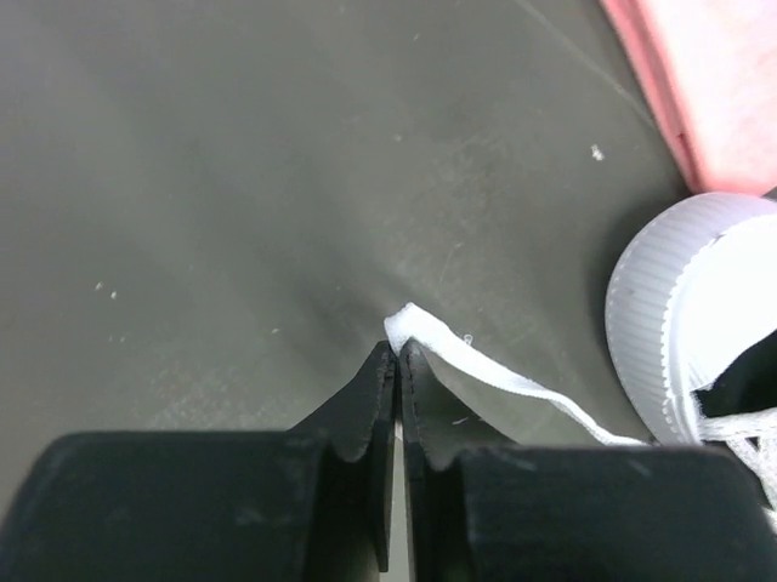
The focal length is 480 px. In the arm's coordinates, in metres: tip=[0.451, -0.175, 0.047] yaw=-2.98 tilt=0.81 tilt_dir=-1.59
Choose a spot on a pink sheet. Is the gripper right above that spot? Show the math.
Pink sheet: pixel (716, 73)
Spot straight below the gripper: (385, 338)
Gap right in the image ≈ 0.120 m
Gap up in the image ≈ 0.097 m
Image right, in the arm's axes = (cos(yaw), sin(yaw)) = (cos(-2.98), sin(-2.98)) = (-0.987, -0.161)
Image up, in the arm's axes = (-sin(yaw), cos(yaw)) = (0.161, -0.987)
Move = gap right × image right + gap up × image up = 0.120 × (-0.987, -0.161) + 0.097 × (0.161, -0.987) = (-0.103, -0.115) m
New position = tip + move = (0.451, -0.175) + (-0.103, -0.115) = (0.348, -0.290) m
Distance to move = √((-0.103)² + (-0.115)²) = 0.154 m
Lined up (within 0.02 m)? 0.154 ≥ 0.02, so no
